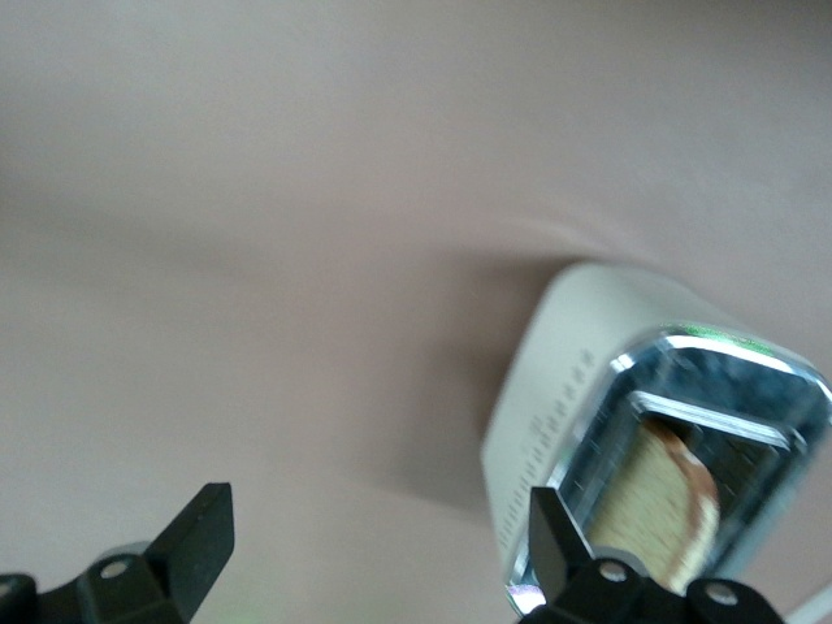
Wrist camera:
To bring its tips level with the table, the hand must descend 30.8 cm.
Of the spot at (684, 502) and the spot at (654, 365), the spot at (654, 365) is lower.
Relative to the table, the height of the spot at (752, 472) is 18.1 cm.
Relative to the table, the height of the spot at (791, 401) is 18.2 cm.
